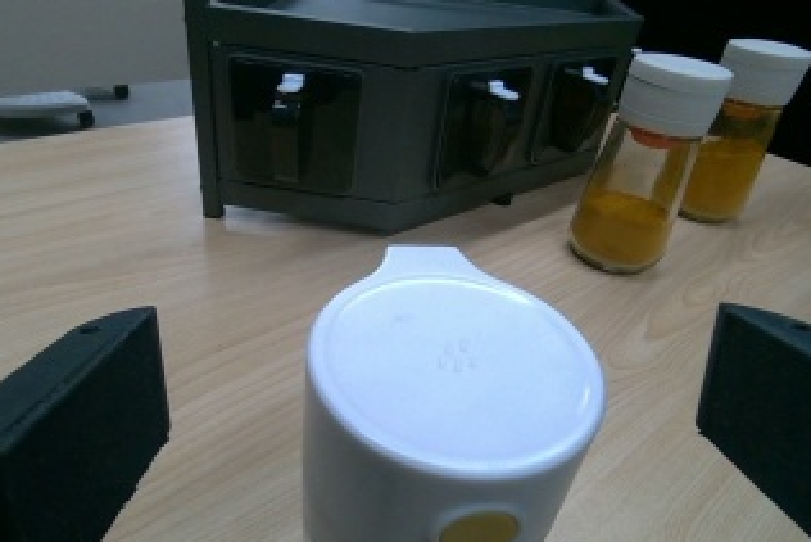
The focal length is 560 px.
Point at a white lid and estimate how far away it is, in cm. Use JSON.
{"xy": [676, 86], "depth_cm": 33.3}
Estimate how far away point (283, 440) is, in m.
0.262
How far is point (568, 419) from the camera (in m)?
0.109
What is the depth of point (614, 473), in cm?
25.9
